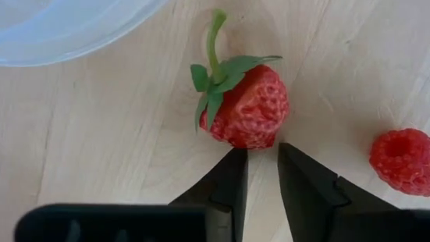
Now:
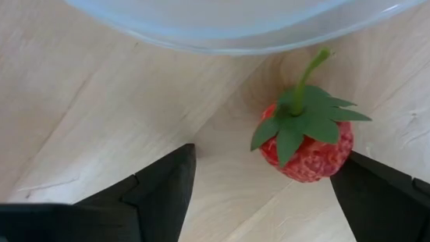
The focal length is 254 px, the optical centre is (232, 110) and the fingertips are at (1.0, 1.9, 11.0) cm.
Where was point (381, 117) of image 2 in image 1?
[318, 57]
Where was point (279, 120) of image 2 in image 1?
[208, 94]
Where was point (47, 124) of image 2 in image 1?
[33, 183]
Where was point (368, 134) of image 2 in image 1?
[313, 79]
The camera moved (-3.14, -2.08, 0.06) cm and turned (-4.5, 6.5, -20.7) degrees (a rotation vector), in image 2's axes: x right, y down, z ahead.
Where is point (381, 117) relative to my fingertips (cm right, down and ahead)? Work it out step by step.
In image 1: (318, 57)
Lens distortion: small
Corrected for the turn = (318, 57) rotated by (4.5, -6.5, 20.7) degrees = (305, 67)
Disparity in x = 305 - 381 = -76 px
Pixels from centre = 305 - 232 = 73 px
Depth = (focal length * move right - pixels from centre * move ahead) / disparity = (254 * (-3.14) - 73 * 0.06) / (-76) = (-797.56 - 4.38) / (-76) = -801.94 / (-76) = 10.6 cm
Right of the camera = (x - centre x) * depth / focal length = (381 - 232) * 10.6 / 254 = 6.2 cm
Down from the camera = (y - centre y) * depth / focal length = (117 - 110) * 10.6 / 254 = 0.3 cm
From the fingertips = (right, down, depth) - fingertips = (6.2, 0.3, 10.6) - (1.0, 1.9, 11.0) = (5.2, -1.6, -0.4) cm
Is that point where the fingertips would close? no
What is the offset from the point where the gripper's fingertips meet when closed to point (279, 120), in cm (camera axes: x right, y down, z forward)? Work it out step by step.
In image 1: (208, 94)
Lens distortion: small
Corrected for the turn = (208, 94) rotated by (4.5, -6.5, 20.7) degrees = (190, 61)
Disparity in x = 190 - 279 = -89 px
Pixels from centre = 190 - 232 = -42 px
Depth = (focal length * move right - pixels from centre * move ahead) / disparity = (254 * (-3.14) - (-42) * 0.06) / (-89) = (-797.56 - (-2.52)) / (-89) = -795.04 / (-89) = 8.9 cm
Right of the camera = (x - centre x) * depth / focal length = (279 - 232) * 8.9 / 254 = 1.6 cm
Down from the camera = (y - centre y) * depth / focal length = (120 - 110) * 8.9 / 254 = 0.4 cm
From the fingertips = (right, down, depth) - fingertips = (1.6, 0.4, 8.9) - (1.0, 1.9, 11.0) = (0.6, -1.5, -2.1) cm
Is that point where the fingertips would close? no
